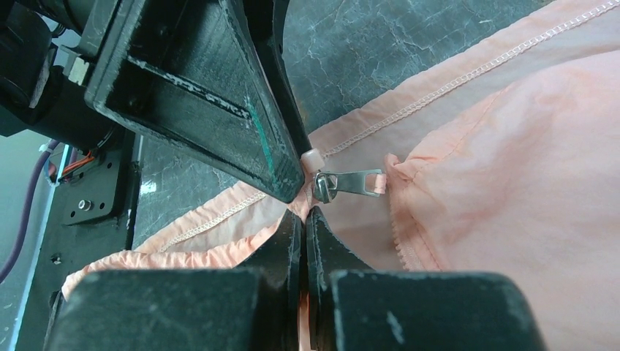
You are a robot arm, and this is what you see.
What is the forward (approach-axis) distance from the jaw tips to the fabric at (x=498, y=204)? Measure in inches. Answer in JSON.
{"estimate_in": 0.2}

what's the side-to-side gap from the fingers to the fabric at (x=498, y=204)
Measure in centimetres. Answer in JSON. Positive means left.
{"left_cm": -9.5}

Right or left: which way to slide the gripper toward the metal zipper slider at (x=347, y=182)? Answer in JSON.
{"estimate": "right"}

